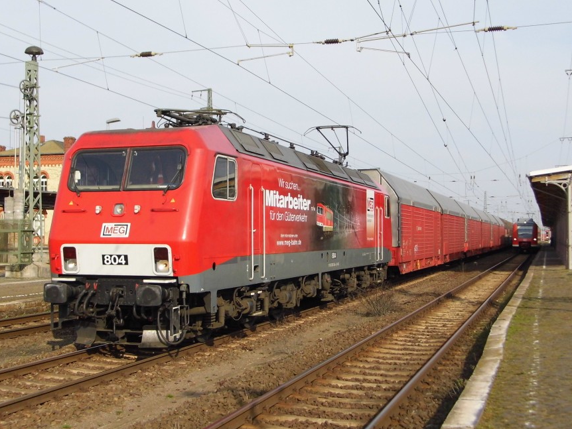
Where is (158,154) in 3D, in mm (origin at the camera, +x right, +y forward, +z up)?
(-1913, 9375, 904)

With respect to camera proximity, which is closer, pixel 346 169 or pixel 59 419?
pixel 59 419

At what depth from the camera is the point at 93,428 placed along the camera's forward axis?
6.37 metres

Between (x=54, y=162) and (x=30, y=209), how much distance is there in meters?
37.6

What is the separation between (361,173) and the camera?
66.5 feet

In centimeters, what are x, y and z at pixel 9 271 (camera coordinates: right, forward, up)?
(-991, 2210, -205)

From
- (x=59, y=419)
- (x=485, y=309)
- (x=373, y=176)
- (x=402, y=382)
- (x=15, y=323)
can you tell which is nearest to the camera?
(x=59, y=419)

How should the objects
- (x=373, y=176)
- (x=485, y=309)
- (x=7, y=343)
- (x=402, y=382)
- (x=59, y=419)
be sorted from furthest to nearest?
(x=373, y=176) > (x=485, y=309) > (x=7, y=343) > (x=402, y=382) > (x=59, y=419)

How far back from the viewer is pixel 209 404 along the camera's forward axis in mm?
7087

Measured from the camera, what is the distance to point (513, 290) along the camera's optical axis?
70.9 feet

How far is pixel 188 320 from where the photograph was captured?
9.19m

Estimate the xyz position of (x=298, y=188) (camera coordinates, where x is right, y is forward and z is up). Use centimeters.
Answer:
(24, 1292, 53)

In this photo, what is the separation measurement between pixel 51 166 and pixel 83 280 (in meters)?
52.4

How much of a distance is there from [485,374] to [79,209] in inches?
241

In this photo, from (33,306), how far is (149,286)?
8.28 metres

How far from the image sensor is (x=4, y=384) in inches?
312

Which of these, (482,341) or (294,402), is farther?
(482,341)

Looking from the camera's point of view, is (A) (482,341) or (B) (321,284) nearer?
(A) (482,341)

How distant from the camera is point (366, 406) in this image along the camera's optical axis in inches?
282

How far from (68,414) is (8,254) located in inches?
690

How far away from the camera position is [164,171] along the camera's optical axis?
9238 mm

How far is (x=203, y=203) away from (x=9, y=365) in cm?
373

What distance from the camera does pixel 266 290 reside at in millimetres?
11777
